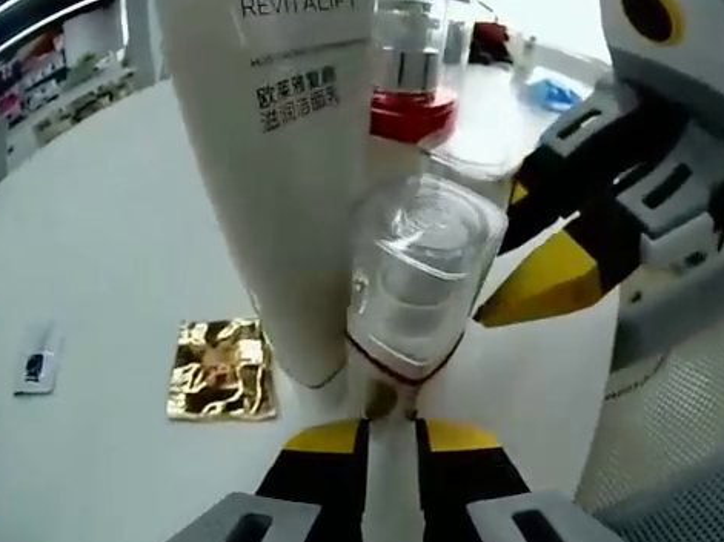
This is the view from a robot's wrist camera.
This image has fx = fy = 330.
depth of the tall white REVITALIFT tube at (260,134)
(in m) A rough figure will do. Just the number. 0.05
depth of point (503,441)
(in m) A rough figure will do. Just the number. 0.14
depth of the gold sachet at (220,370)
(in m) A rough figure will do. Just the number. 0.16
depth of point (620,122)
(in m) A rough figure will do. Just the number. 0.09
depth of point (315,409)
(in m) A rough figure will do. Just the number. 0.15
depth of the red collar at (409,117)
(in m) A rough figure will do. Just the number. 0.09
